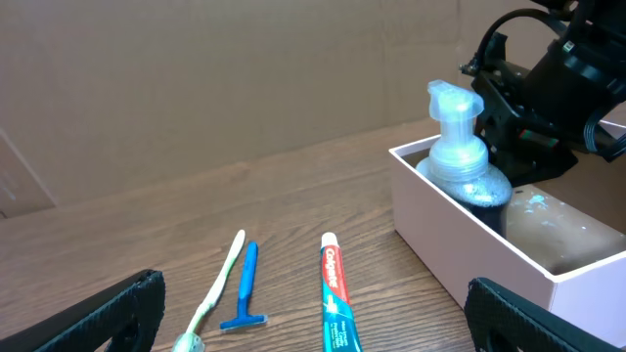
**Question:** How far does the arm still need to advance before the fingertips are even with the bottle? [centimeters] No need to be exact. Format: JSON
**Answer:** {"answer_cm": 16}

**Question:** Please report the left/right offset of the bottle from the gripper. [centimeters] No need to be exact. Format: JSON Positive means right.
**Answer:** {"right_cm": 12}

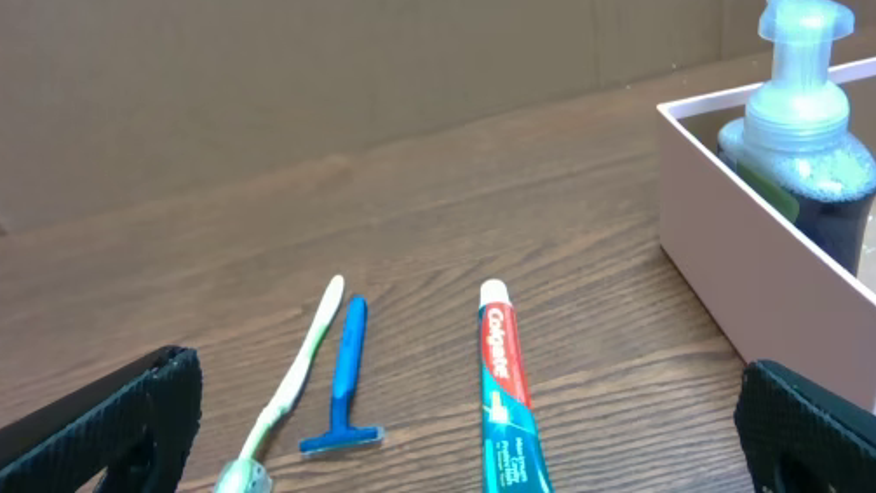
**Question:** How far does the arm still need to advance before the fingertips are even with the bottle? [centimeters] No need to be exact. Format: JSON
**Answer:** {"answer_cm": 16}

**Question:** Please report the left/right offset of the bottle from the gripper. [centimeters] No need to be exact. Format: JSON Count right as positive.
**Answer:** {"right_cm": 15}

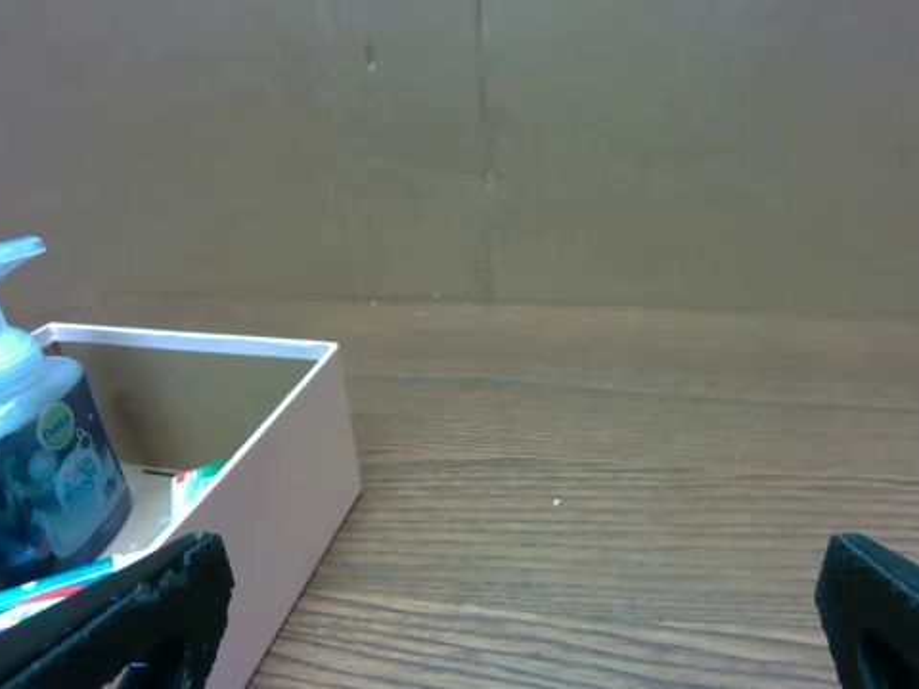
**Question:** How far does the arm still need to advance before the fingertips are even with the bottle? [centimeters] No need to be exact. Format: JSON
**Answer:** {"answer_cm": 16}

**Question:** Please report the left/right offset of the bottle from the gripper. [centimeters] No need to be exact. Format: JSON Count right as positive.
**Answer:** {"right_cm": -23}

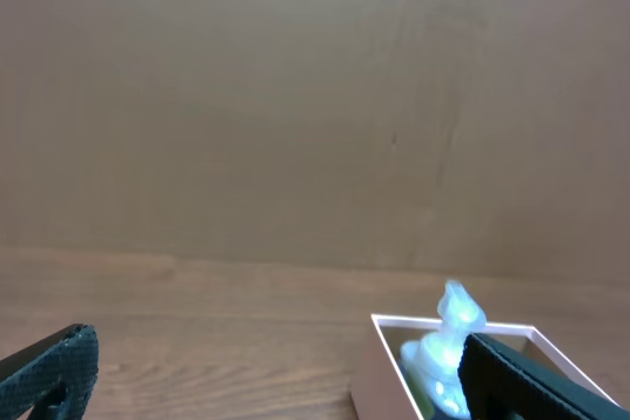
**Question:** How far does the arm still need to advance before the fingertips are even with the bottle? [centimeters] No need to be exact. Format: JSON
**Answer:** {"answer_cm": 16}

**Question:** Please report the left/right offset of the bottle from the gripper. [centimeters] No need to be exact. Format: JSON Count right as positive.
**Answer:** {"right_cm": 13}

